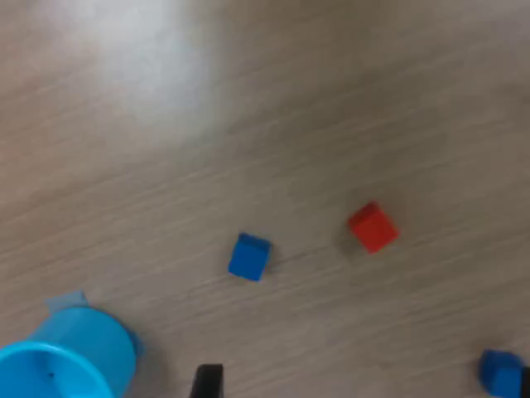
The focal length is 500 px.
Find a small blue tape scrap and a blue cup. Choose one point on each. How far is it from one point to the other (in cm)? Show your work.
Small blue tape scrap: at (74, 298), depth ≈ 41.0 cm
Blue cup: at (79, 354), depth ≈ 33.8 cm
Difference in the image plane ≈ 3.8 cm
Depth difference = 41.0 - 33.8 = 7.2 cm
Distance = √(difference in the image plane² + depth difference²) = √(3.8² + 7.2²) = 8.1 cm
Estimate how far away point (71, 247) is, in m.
0.401
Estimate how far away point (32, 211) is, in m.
0.397
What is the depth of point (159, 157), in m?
0.382
